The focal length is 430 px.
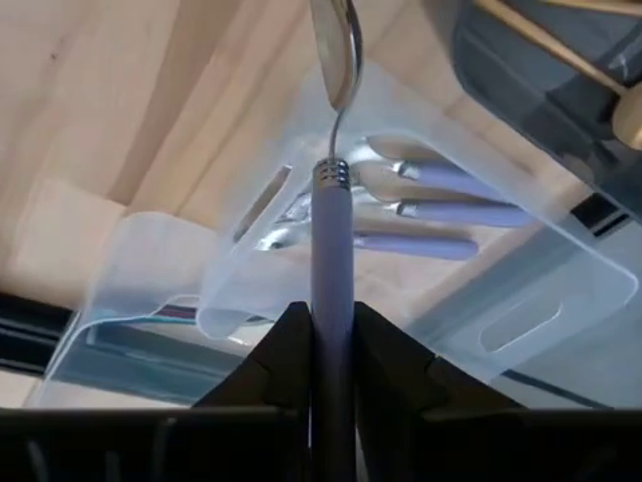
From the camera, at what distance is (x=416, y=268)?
31.1 cm

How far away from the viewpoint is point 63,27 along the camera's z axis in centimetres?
17.0

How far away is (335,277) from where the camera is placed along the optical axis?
0.092 meters

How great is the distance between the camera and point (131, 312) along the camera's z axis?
0.972ft

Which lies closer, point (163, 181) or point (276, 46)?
point (276, 46)

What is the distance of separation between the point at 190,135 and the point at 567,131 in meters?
0.200

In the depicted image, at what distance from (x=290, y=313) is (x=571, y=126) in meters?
0.215

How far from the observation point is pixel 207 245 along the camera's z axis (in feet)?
0.884

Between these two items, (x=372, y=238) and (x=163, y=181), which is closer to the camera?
(x=163, y=181)

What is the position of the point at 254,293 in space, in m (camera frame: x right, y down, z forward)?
(-0.044, 0.035, 0.287)

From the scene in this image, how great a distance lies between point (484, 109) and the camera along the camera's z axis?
0.744 ft

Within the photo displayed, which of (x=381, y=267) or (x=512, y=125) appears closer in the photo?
(x=512, y=125)

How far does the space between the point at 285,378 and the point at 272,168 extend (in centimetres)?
17.8

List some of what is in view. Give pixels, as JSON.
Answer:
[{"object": "clear tray", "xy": [538, 315]}, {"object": "silver bowl", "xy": [335, 54]}, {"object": "spoon", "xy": [333, 159]}]

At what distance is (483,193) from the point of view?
10.58 inches

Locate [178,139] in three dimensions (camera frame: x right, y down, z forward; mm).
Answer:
(-72, -51, 214)

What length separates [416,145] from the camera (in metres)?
0.236

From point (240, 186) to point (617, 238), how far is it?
0.267 m
